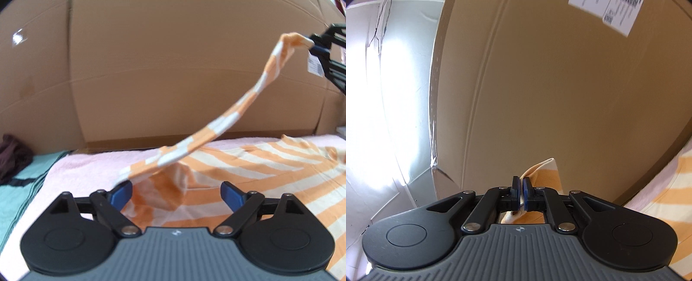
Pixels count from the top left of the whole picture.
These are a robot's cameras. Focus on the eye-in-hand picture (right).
1. Distance from camera: which is greater, the point at column 627, row 102 or the point at column 471, row 179?
The more distant is the point at column 471, row 179.
2. Report the depth value at the point at column 484, row 29. Measure in centimeters. Roughly is fine.
About 21 cm from the camera.
3. 62 cm: is the point at column 394, row 146 farther than that from the camera?
Yes.
4. Estimate the camera's range to the point at column 642, row 95. Measure in centimeters. Roughly is fine.
Depth: 17 cm.
